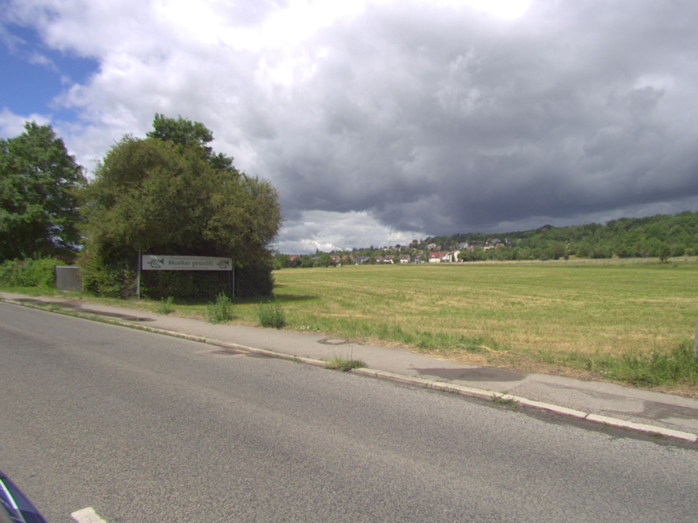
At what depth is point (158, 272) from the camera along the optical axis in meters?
23.5

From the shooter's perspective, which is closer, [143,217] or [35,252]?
[143,217]

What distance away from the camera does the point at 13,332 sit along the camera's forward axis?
1215cm

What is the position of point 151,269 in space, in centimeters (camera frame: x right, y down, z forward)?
(-955, 38, 2318)

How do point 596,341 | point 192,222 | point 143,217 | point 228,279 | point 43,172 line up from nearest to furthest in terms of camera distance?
point 596,341 < point 143,217 < point 192,222 < point 228,279 < point 43,172

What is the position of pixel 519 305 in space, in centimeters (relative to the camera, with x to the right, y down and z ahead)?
(829, 208, 2216)

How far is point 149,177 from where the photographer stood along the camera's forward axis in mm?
21755

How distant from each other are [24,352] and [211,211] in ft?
53.0

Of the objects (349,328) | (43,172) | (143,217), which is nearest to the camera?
(349,328)

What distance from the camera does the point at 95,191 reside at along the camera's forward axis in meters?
23.8

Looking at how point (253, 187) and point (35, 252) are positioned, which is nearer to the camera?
point (253, 187)

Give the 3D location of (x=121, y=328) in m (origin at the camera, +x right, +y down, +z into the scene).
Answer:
(-6.42, 1.84, 13.59)

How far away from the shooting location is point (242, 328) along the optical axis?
12.5 m

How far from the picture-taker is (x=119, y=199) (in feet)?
70.3

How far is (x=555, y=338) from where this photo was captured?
9.79 metres

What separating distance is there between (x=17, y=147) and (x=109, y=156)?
24522 millimetres

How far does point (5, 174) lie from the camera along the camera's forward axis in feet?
142

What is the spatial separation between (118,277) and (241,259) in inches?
231

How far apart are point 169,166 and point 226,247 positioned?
15.5 feet

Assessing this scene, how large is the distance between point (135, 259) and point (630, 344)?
2123 centimetres

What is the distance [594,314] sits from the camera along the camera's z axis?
15.1 metres

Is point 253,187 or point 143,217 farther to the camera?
point 253,187

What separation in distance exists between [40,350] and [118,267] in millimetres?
15051
